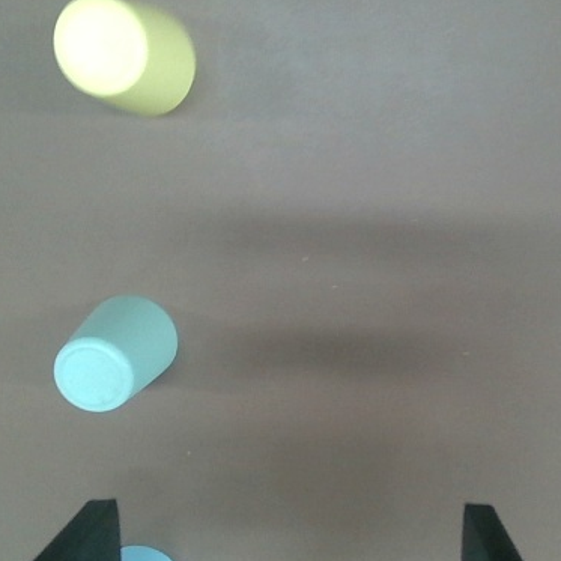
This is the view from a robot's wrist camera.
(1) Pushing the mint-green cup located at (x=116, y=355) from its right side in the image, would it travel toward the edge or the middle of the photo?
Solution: the edge
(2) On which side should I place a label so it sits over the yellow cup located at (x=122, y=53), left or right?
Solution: left
